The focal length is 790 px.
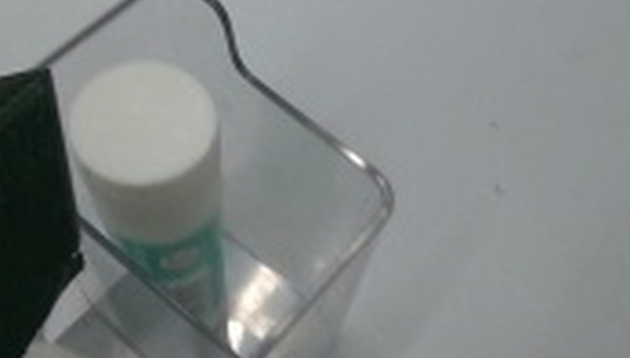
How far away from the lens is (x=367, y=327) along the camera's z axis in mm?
227

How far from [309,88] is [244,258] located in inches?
2.99

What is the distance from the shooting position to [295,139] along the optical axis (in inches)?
6.34

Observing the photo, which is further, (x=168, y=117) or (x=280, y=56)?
(x=280, y=56)

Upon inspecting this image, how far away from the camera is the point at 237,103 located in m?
0.165

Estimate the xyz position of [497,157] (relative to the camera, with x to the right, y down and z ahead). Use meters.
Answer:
(0.061, -0.007, 0.258)

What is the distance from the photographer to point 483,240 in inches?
9.57

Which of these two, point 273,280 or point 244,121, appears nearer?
point 244,121

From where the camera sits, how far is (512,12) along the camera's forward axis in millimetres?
289

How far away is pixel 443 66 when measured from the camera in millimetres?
274

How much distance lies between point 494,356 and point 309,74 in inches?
4.37

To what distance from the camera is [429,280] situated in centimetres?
23.6

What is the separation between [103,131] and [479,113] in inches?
6.20

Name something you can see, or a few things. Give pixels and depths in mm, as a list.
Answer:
- matt white table (617,23): 290 mm

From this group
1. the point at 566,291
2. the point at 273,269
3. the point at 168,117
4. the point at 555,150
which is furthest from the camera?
the point at 555,150

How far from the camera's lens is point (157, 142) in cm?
13.9

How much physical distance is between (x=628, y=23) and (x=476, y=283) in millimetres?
127

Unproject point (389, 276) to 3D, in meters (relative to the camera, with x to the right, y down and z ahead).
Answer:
(0.023, 0.029, 0.235)
